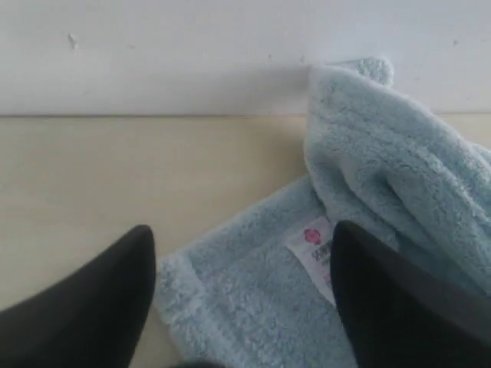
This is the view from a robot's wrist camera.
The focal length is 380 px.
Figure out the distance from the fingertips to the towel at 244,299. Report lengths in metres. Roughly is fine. 0.05 metres
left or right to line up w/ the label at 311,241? right
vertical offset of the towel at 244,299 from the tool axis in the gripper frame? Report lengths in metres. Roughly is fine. down 0.04 metres
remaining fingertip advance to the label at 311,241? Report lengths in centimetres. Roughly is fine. 6 centimetres
